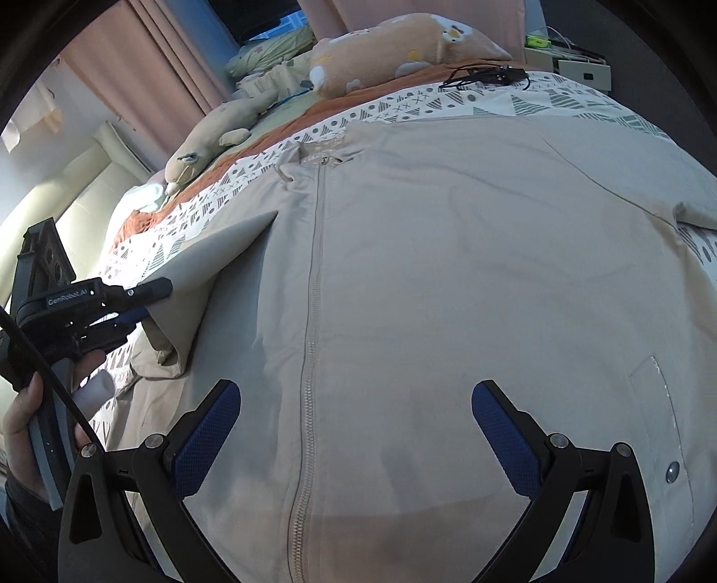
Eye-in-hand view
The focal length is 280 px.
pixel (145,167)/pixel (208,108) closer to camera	Pixel (208,108).
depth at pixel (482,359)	19.8 centimeters.
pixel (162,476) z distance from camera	4.7 centimeters.
